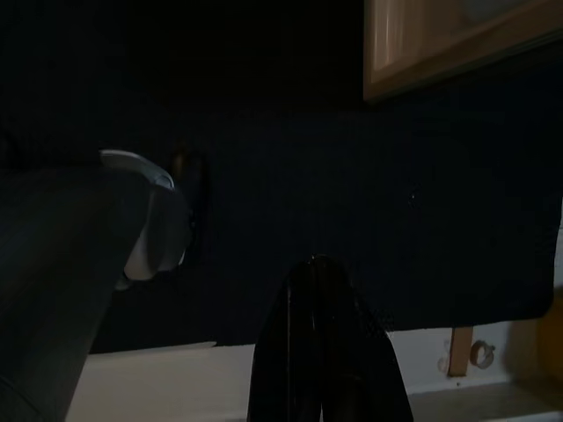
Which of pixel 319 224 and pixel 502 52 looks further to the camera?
pixel 319 224

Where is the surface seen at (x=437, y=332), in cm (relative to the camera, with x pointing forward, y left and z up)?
(67.1, -29.5, -23.8)

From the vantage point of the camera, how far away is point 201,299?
2.011ft

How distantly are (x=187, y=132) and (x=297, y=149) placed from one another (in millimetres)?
180

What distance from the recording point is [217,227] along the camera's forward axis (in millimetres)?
600

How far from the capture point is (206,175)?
22.85 inches

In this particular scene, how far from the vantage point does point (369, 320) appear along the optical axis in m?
0.075

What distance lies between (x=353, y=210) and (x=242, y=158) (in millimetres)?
211

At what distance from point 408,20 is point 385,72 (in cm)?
7.8

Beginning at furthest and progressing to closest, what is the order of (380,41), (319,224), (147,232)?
1. (319,224)
2. (380,41)
3. (147,232)

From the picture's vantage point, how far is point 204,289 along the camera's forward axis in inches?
24.11

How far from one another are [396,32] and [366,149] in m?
0.197

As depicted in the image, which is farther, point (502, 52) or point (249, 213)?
point (249, 213)

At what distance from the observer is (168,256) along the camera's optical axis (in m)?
0.280

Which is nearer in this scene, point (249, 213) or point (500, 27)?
point (500, 27)

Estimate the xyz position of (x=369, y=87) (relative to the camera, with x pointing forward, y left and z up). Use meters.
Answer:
(0.559, -0.137, 0.188)

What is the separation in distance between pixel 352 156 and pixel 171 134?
0.298 meters

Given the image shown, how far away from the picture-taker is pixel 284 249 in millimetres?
619

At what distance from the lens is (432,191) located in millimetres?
636

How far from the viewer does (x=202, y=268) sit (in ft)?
1.992

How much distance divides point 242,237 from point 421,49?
1.260 feet

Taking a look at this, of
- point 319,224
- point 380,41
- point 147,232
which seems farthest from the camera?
point 319,224

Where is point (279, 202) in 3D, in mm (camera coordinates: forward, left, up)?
(606, 4, 7)
